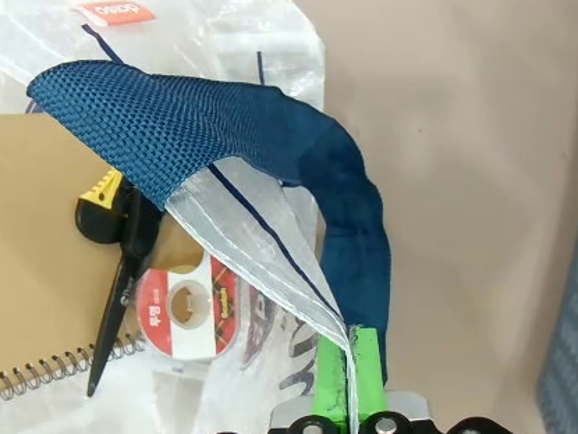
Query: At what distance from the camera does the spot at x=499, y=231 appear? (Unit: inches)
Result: 8.9 in
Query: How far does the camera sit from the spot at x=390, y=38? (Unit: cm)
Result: 23.2 cm
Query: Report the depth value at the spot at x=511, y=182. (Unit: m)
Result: 0.222 m
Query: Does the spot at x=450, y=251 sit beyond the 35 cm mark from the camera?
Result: no
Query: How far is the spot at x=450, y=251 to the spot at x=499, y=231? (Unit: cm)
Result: 2.5 cm
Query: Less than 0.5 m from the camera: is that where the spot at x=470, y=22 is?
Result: yes
